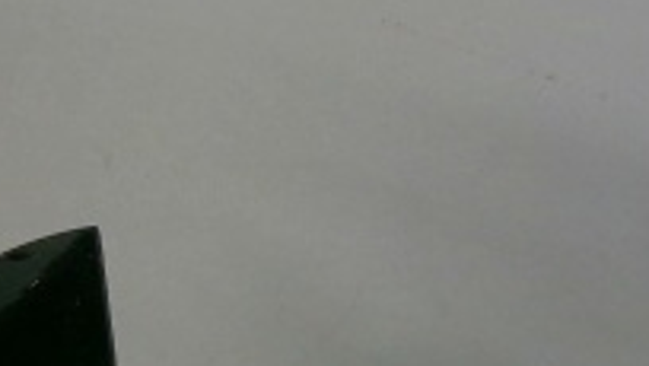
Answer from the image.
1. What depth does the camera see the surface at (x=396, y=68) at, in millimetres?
Around 191 millimetres.
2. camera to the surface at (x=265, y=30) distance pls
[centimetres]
Close to 20.8 centimetres.
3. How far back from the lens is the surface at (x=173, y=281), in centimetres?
Close to 15.7 centimetres.
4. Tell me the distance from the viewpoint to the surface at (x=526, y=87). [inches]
That's 7.1 inches.
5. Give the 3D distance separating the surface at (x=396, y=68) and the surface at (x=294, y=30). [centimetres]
I get 3.5 centimetres.
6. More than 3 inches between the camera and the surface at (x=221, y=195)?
Yes
